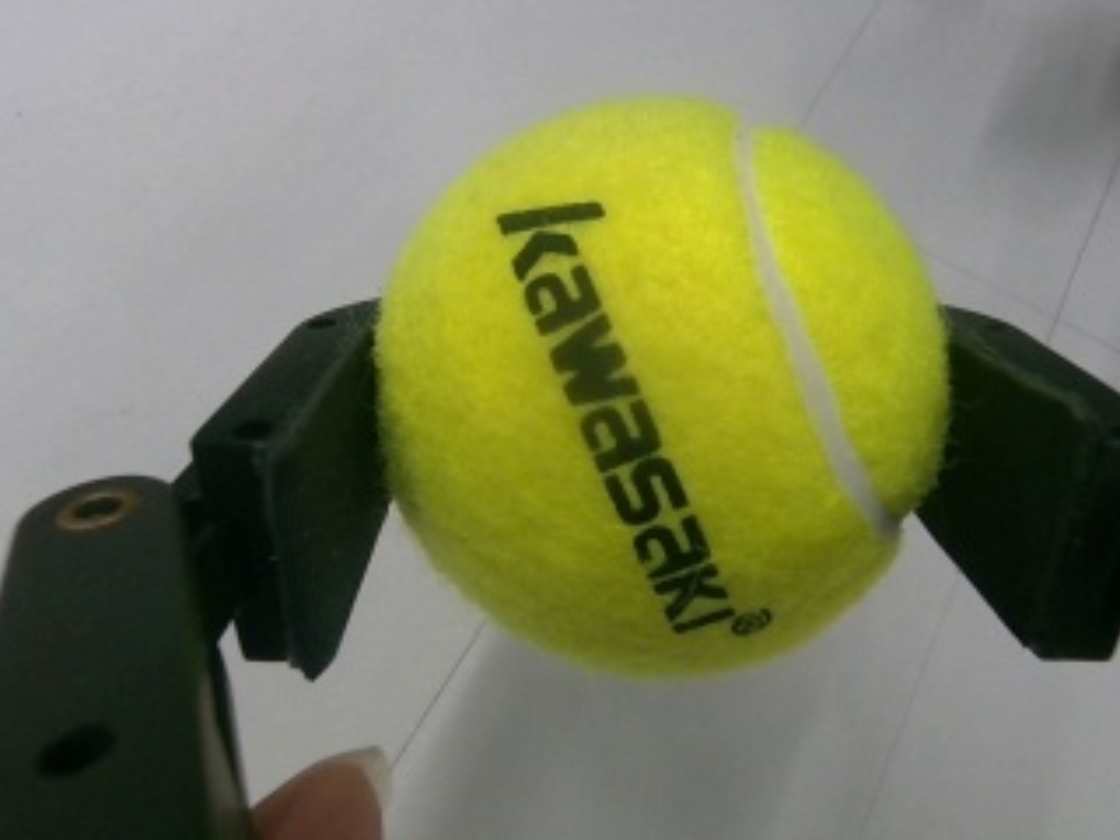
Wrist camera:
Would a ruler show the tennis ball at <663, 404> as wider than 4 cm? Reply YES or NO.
YES.
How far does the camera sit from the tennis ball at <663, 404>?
77 mm.
